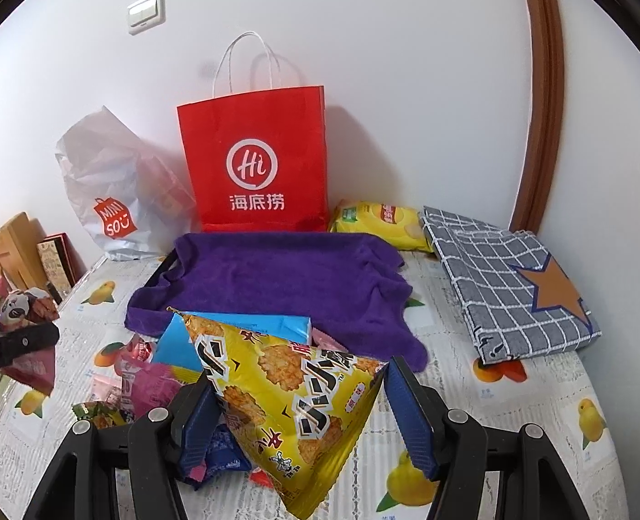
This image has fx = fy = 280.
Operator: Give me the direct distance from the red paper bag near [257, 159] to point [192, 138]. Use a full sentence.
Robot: The distance from the red paper bag near [257, 159] to point [192, 138] is 4.5 in.
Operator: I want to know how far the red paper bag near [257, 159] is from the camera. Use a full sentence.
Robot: The camera is separated from the red paper bag near [257, 159] by 16.1 in.
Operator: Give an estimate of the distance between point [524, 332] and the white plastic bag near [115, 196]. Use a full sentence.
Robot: Going straight from point [524, 332] to the white plastic bag near [115, 196] covers 25.8 in.
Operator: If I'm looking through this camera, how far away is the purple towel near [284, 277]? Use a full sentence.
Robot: From where the picture was taken, the purple towel near [284, 277] is about 16.5 in away.
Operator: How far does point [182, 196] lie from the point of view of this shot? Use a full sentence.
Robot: In this image, the depth of point [182, 196] is roughly 19.1 in.
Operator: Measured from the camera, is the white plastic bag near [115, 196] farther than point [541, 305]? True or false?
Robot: True
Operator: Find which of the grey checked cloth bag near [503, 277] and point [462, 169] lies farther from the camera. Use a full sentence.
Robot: In this photo, of the grey checked cloth bag near [503, 277] and point [462, 169], the more distant one is point [462, 169].
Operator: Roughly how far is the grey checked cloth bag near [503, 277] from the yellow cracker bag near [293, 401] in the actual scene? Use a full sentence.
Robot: The real-world distance between the grey checked cloth bag near [503, 277] and the yellow cracker bag near [293, 401] is approximately 17.1 in.
